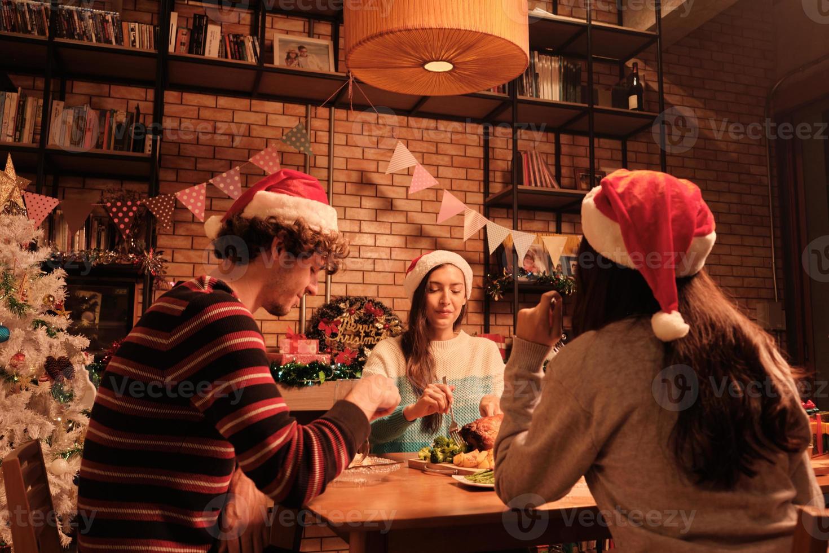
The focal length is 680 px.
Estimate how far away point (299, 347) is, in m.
3.65
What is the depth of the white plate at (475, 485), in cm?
163.0
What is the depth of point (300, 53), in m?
4.22
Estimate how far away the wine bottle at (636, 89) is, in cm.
470.7
